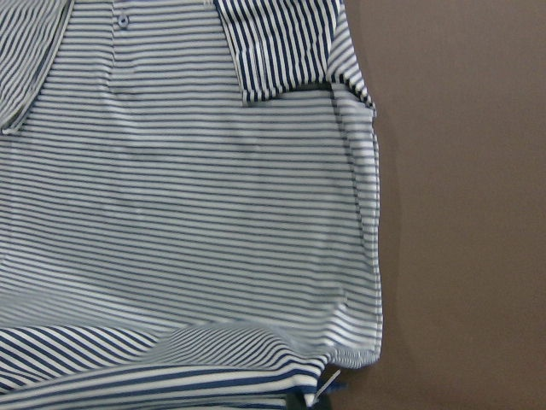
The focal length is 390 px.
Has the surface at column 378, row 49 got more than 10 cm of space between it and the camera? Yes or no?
Yes.
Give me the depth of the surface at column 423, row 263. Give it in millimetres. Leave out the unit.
302
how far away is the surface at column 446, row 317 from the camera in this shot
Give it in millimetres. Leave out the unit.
299
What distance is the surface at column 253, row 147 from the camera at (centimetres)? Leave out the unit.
33.3
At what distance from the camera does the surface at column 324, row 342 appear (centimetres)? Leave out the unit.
31.6
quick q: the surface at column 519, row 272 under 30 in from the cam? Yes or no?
Yes.
